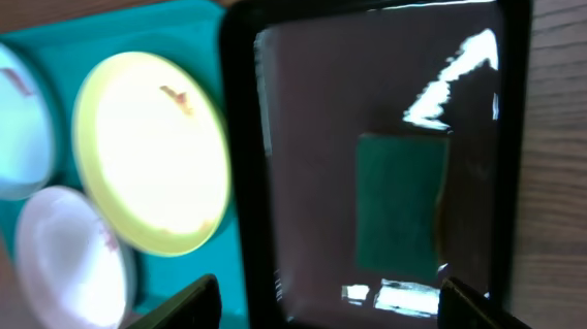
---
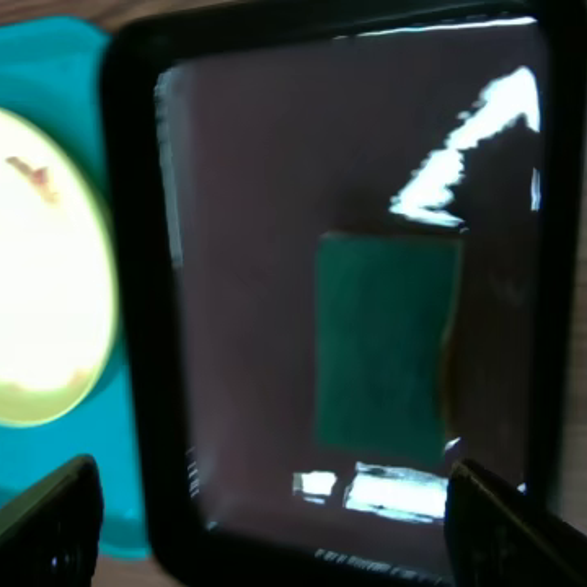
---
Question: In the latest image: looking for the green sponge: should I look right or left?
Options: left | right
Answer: right

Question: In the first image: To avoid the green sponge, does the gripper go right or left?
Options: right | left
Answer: left

